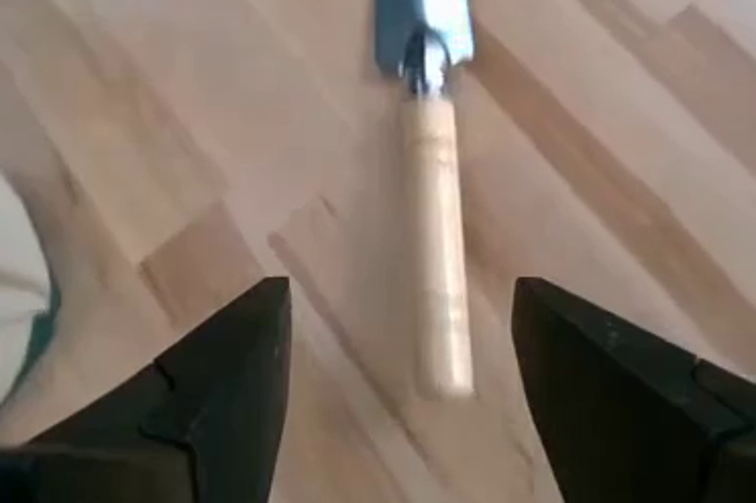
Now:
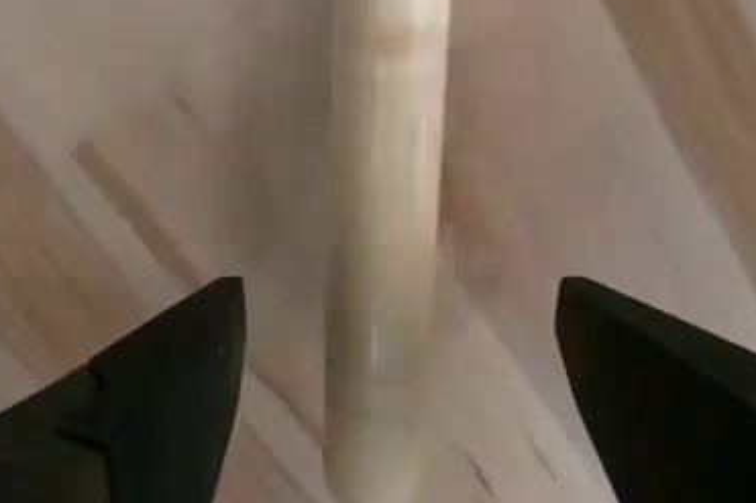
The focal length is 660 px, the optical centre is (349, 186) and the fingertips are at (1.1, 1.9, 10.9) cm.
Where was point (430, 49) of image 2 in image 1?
[448, 148]
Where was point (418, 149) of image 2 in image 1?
[446, 191]
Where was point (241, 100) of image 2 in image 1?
[357, 200]
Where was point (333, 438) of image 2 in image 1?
[415, 341]
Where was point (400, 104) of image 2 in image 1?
[435, 171]
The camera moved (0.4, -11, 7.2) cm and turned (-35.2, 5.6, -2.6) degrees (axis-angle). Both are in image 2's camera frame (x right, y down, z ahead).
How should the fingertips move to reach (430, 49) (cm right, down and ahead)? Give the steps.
Same point in image 1: (448, 148)
Lens distortion: small
Without the rotation = (448, 148) rotated by (35.2, -5.6, 2.6) degrees = (411, -330)
Shift in y = -330 - 49 = -379 px
Pixels from centre = -330 - 186 = -516 px
Depth = (focal length · move down - pixels from centre · move ahead) / shift = (660 · (-11) - (-516) · 7.2) / (-379) = (-7260 - (-3715.2)) / (-379) = -3544.8 / (-379) = 9.4 cm
Right of the camera = (x - centre x) · depth / focal length = (430 - 349) · 9.4 / 660 = 1.2 cm
Down from the camera = (y - centre y) · depth / focal length = (49 - 186) · 9.4 / 660 = -2.0 cm
Offset = (right, down, depth) - fingertips = (1.2, -2.0, 9.4) - (1.1, 1.9, 10.9) = (0.1, -3.9, -1.5) cm
Between the fingers? no
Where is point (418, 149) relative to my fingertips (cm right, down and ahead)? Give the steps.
Same point in image 1: (446, 191)
Lens distortion: small
Without the rotation = (446, 191) rotated by (35.2, -5.6, 2.6) degrees = (403, -265)
Shift in y = -265 - 149 = -414 px
Pixels from centre = -265 - 186 = -451 px
Depth = (focal length · move down - pixels from centre · move ahead) / shift = (660 · (-11) - (-451) · 7.2) / (-414) = (-7260 - (-3247.2)) / (-414) = -4012.8 / (-414) = 9.7 cm
Right of the camera = (x - centre x) · depth / focal length = (418 - 349) · 9.7 / 660 = 1.0 cm
Down from the camera = (y - centre y) · depth / focal length = (149 - 186) · 9.7 / 660 = -0.5 cm
Offset = (right, down, depth) - fingertips = (1.0, -0.5, 9.7) - (1.1, 1.9, 10.9) = (-0.1, -2.4, -1.2) cm
Between the fingers? no
